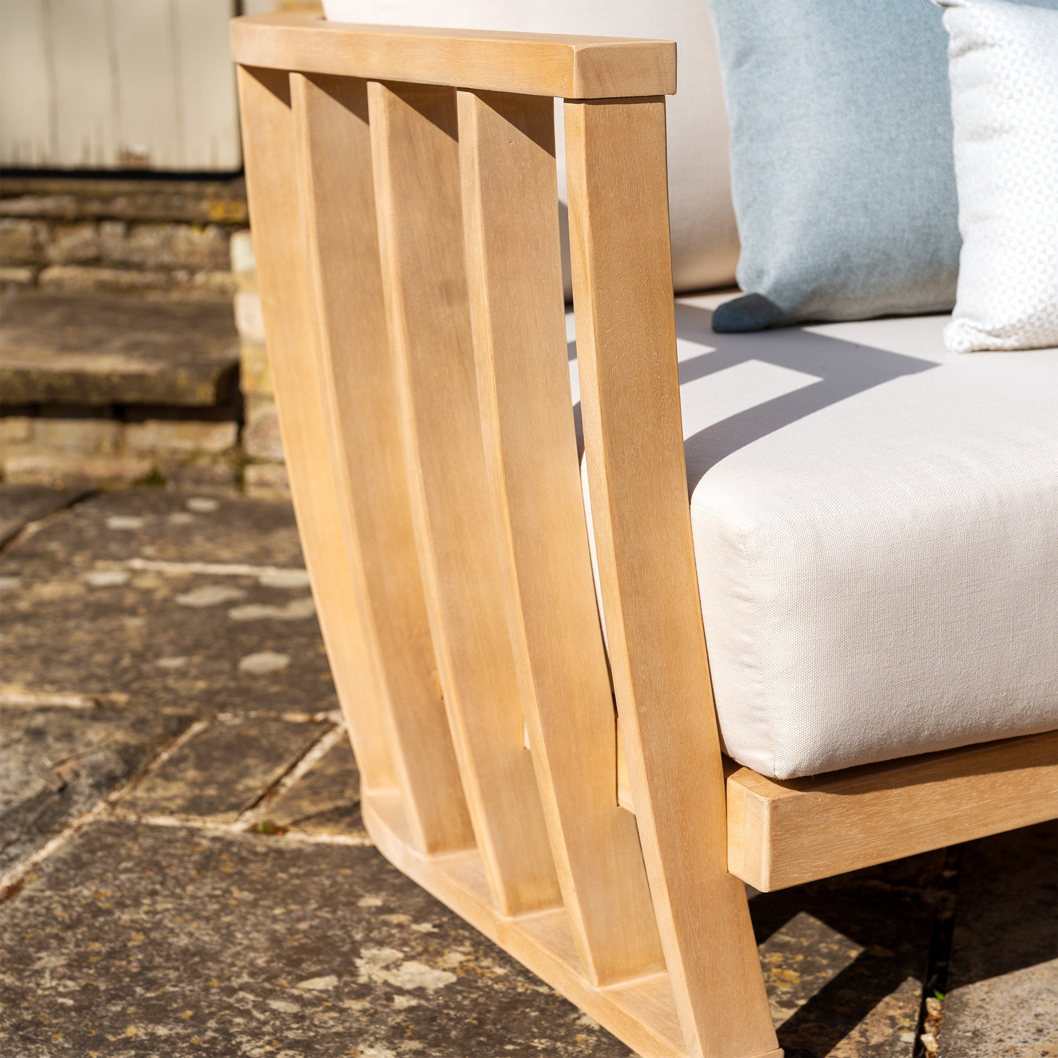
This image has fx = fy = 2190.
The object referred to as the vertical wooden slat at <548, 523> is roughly 0.59 m long.
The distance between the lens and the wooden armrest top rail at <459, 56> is 1.40 m.
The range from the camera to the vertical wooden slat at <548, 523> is 1.45 m.
